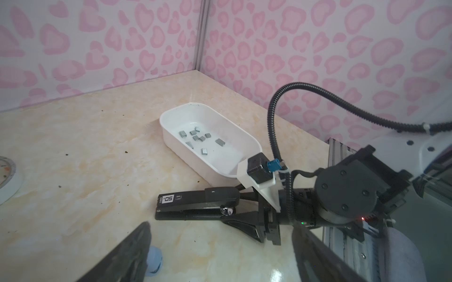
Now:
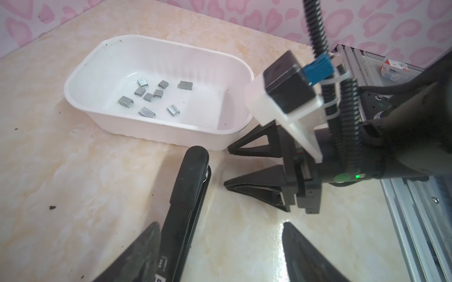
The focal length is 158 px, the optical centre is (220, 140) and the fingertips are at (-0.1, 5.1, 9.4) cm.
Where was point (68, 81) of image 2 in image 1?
[164, 113]
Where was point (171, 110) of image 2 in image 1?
[204, 151]
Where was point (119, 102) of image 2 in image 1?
[179, 132]
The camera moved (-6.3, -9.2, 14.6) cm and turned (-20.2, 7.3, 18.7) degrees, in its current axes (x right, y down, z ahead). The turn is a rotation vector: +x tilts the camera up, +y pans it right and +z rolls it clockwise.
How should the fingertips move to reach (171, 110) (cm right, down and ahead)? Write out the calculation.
In image 1: (204, 151)
Lens distortion: small
Corrected for the turn = (204, 151) rotated by (20.2, -7.3, -18.7) degrees = (178, 103)
Shift in x = 178 - 171 = 7 px, too small to triangulate
Estimated depth ≈ 27.0 cm
Right of the camera ≈ -8.2 cm
Down from the camera ≈ -4.9 cm
Offset = (right, down, depth) - fingertips = (-8.2, -4.9, 27.0) - (-0.1, 5.1, 9.4) = (-8.1, -10.0, 17.6) cm
Is that point where the fingertips would close? no
